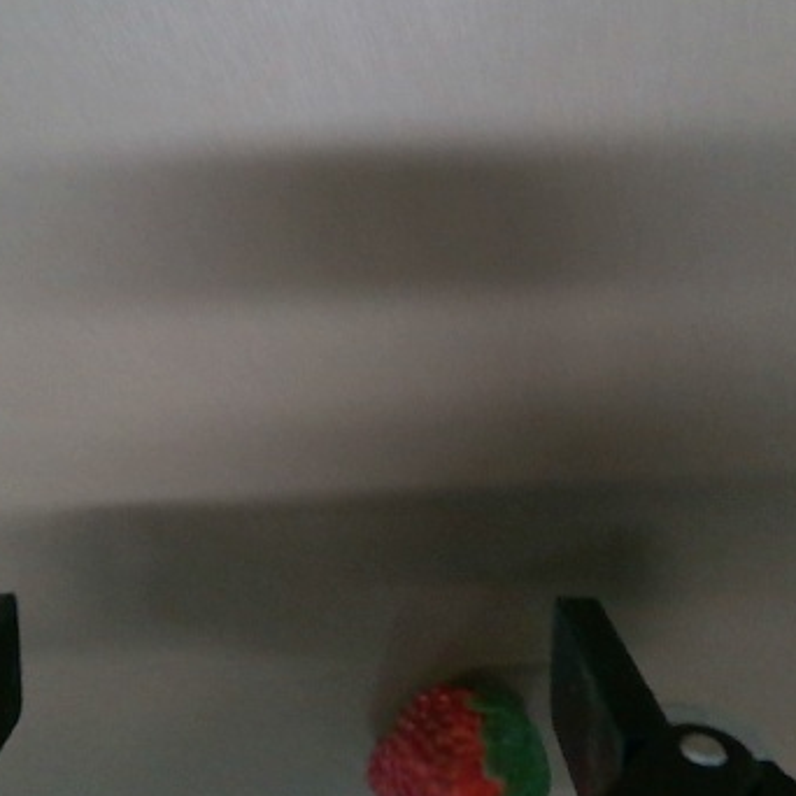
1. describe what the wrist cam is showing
A red strawberry with a green top sits at the bottom edge on a plain grayish surface, between black gripper fingers, with broad shadows across the surface.
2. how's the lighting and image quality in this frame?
It's dim and grainy, with soft dark shadow bands across the surface.
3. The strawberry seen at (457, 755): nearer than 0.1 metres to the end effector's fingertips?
yes
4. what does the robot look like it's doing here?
It looks like the gripper is positioning its open fingers around a strawberry to pick it up or just after releasing it.
